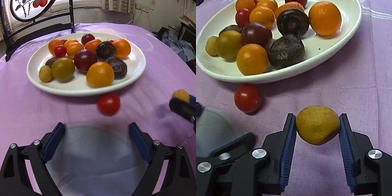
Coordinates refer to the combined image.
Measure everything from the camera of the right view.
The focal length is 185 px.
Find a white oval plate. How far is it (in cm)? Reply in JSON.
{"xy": [347, 18], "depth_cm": 25.6}
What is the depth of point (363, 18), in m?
0.267
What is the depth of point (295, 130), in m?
0.114
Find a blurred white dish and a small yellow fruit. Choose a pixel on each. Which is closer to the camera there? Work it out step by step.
Blurred white dish: at (197, 132), depth: about 17.2 cm
Small yellow fruit: at (317, 124), depth: about 10.7 cm
Comparison: 10.7 < 17.2
Closer: small yellow fruit
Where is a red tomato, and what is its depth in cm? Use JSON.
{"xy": [247, 98], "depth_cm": 17.3}
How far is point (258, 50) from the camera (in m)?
0.187
